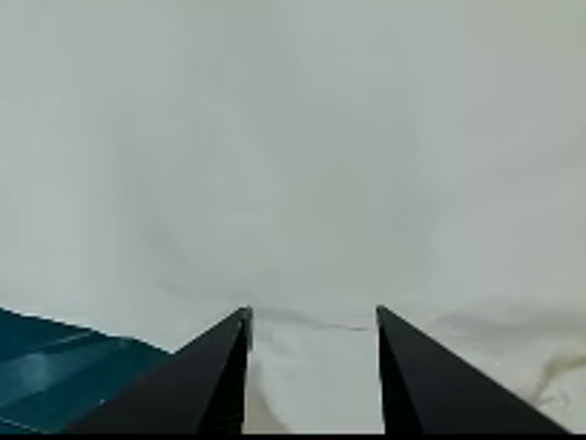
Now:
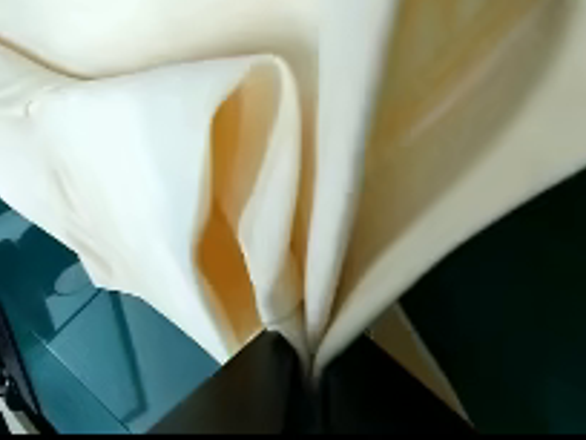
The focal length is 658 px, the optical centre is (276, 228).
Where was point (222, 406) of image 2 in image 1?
on the gripper
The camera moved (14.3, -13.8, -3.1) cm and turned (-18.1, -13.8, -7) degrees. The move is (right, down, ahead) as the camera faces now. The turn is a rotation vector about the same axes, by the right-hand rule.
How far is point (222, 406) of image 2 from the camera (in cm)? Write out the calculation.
In image 1: it moves with the camera, so can't triangulate
Depth ~ 11.2 cm
